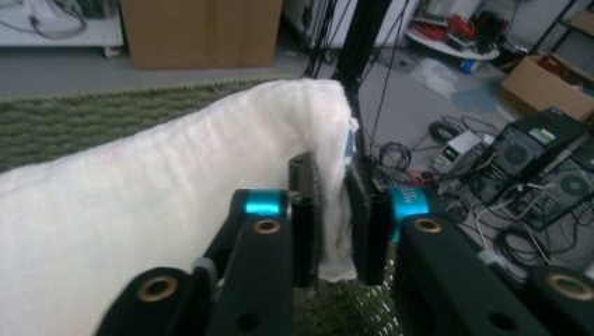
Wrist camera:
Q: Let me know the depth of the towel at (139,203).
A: around 13.3 centimetres
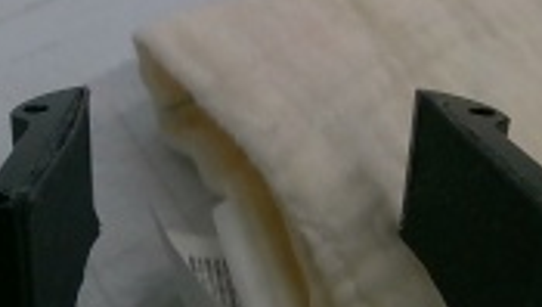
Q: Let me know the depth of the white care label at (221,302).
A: around 10.5 centimetres
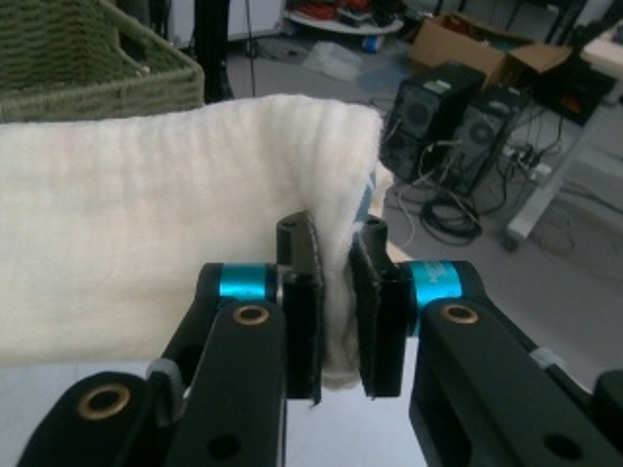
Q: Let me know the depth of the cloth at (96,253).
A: around 13.3 centimetres
